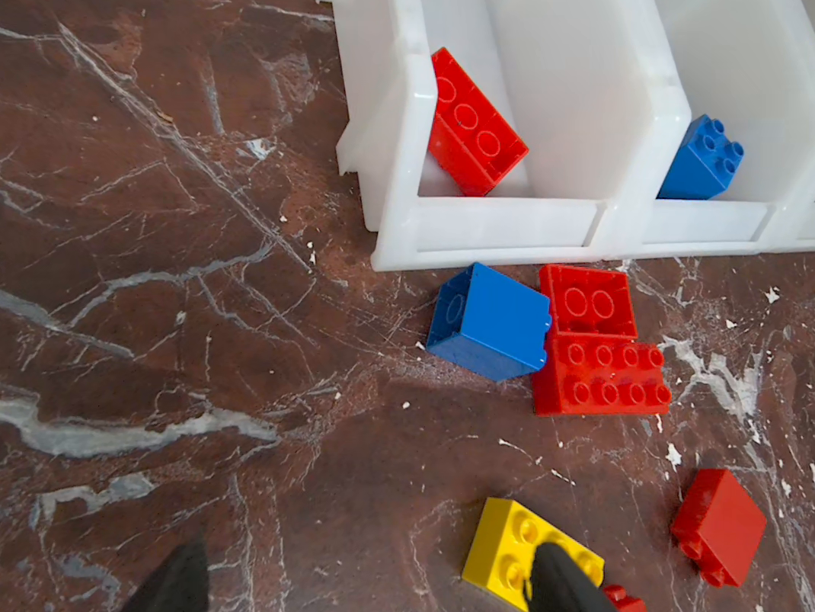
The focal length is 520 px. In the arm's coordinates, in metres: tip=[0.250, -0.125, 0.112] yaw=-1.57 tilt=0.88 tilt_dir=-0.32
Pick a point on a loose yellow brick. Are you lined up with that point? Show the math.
Loose yellow brick: pixel (501, 541)
Spot straight below the gripper: (257, 530)
Gap right in the image ≈ 0.090 m
Gap up in the image ≈ -0.005 m
Image right, in the arm's axes = (cos(yaw), sin(yaw)) = (cos(-1.57), sin(-1.57)) = (0.001, -1.000)
Image up, in the arm's axes = (-sin(yaw), cos(yaw)) = (1.000, 0.001)
Move = gap right × image right + gap up × image up = 0.090 × (0.001, -1.000) + (-0.005) × (1.000, 0.001) = (-0.005, -0.090) m
New position = tip + move = (0.250, -0.125) + (-0.005, -0.090) = (0.245, -0.215) m
Distance to move = √((-0.005)² + (-0.090)²) = 0.090 m
Lined up (within 0.02 m)? 0.090 ≥ 0.02, so no
